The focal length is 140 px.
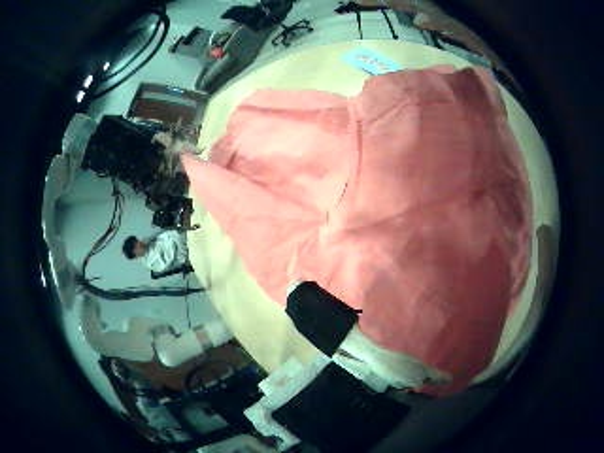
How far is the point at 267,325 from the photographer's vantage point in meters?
0.251

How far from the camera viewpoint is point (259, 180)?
0.732 ft

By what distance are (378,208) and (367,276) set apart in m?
0.070

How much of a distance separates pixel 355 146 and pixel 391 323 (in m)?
0.194

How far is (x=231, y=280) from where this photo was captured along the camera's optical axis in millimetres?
324

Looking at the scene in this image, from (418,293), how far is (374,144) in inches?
5.97

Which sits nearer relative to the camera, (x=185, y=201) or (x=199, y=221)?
(x=185, y=201)

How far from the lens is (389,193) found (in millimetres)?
117

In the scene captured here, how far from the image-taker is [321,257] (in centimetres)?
16.0

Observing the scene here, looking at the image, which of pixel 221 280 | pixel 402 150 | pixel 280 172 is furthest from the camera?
pixel 221 280

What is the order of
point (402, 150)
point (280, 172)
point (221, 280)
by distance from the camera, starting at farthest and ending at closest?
point (221, 280)
point (280, 172)
point (402, 150)

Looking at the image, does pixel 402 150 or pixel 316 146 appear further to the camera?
pixel 316 146

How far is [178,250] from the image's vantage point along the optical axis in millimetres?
1060

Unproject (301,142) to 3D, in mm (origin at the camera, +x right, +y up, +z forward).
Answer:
(4, 106, 172)

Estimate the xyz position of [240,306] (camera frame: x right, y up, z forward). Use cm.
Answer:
(-14.3, -21.1, 31.1)

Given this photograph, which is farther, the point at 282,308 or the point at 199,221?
the point at 199,221

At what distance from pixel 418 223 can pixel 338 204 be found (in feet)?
0.263

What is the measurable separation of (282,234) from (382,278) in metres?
0.119

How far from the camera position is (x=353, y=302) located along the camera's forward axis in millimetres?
141

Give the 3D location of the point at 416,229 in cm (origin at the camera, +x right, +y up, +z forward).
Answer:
(10.5, -0.6, 10.3)

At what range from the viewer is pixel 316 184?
0.535 feet

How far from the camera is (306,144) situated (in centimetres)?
16.7

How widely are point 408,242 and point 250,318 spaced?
349 mm
